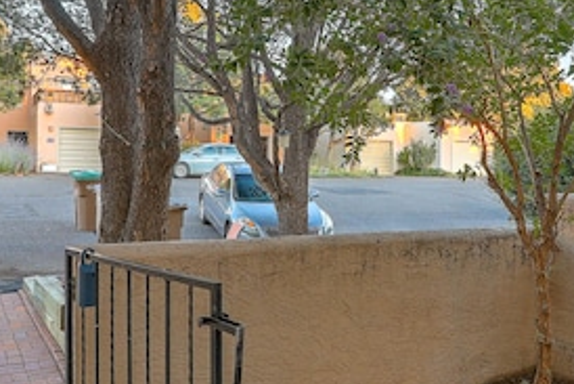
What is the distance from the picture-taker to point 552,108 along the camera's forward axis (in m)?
3.48

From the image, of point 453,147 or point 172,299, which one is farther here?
point 453,147

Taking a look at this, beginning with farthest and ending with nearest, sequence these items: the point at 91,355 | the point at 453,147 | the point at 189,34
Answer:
the point at 453,147, the point at 189,34, the point at 91,355

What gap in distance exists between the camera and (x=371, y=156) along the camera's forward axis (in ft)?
97.8

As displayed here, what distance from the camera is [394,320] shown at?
11.6 ft

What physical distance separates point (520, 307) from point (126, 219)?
259cm

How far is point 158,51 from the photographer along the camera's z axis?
3.37 metres

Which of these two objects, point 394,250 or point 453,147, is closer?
point 394,250

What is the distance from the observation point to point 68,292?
2.89 m

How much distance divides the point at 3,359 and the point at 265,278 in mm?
2686

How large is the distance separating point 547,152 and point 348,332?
61.3 inches

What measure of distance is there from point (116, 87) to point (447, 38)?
215 centimetres

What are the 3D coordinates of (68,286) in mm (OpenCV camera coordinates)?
(-963, 414, 2874)

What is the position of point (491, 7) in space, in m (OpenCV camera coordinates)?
(1.03, -0.93, 3.13)

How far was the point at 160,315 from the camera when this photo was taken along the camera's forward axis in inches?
115

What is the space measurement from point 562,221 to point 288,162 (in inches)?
107

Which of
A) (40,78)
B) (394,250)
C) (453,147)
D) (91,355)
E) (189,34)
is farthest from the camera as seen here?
(453,147)

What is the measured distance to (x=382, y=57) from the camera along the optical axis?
3.43m

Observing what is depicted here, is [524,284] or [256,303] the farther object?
[524,284]

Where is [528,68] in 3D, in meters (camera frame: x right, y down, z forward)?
(1.27, -0.65, 3.27)

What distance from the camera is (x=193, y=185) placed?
755 inches

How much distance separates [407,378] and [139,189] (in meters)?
1.86

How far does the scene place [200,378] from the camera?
3030 millimetres
